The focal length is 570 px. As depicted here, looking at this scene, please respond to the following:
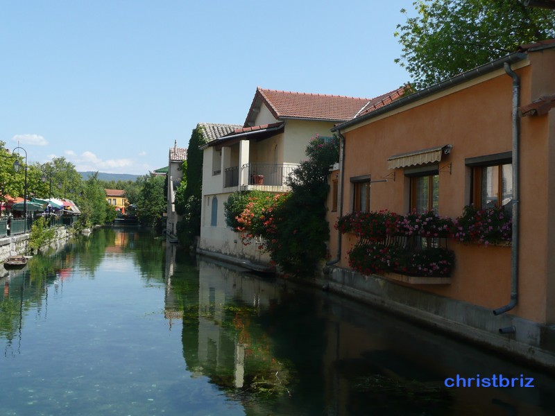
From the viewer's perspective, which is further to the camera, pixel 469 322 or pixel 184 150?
pixel 184 150

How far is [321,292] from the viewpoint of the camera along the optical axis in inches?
646

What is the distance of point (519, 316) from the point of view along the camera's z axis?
8.77m

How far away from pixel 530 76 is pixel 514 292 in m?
3.33

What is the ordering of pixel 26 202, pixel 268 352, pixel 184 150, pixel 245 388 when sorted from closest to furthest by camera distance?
pixel 245 388, pixel 268 352, pixel 26 202, pixel 184 150

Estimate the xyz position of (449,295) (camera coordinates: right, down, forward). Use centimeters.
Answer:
(328, 168, 1098)

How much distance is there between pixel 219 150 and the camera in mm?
30688

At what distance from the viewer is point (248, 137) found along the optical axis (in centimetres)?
2583

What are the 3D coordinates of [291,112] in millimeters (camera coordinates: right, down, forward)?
(590, -4159, 25062)

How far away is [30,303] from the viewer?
1360cm

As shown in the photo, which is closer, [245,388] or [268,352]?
[245,388]

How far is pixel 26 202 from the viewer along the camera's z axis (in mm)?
33781

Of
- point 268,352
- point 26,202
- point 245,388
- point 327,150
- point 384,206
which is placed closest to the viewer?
point 245,388

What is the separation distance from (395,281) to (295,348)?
164 inches

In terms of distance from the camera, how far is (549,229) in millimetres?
8266

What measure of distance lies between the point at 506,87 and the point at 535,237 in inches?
104

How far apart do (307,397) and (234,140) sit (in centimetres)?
2065

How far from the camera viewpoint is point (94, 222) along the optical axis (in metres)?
68.9

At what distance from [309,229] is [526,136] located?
881cm

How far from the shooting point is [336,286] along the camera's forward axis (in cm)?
1611

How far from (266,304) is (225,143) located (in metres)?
15.2

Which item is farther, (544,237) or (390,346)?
(390,346)

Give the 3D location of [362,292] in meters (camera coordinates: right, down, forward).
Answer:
(2.15, 2.13, 14.55)
